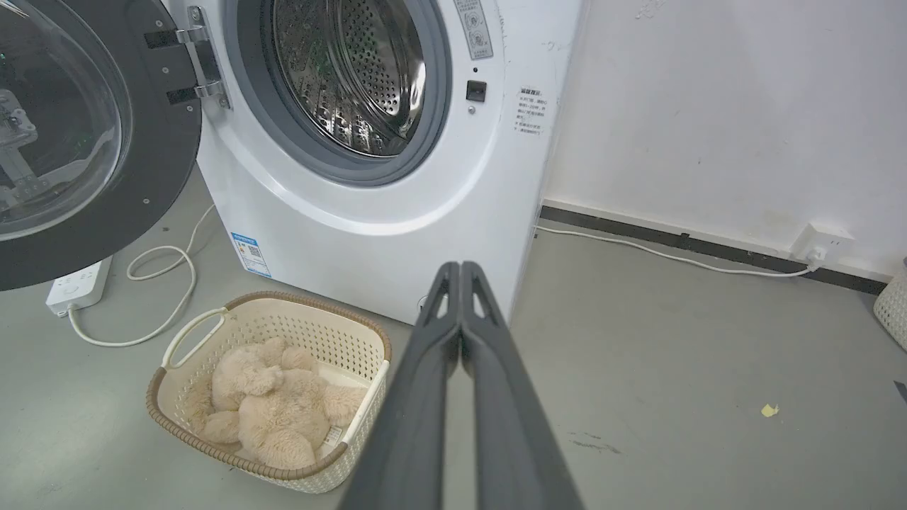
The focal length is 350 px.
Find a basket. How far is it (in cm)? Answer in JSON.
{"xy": [341, 337], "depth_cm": 58.0}
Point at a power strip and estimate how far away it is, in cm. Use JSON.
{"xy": [76, 291], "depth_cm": 71.9}
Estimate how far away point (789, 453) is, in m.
0.54
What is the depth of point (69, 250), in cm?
45.1
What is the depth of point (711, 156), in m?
0.80
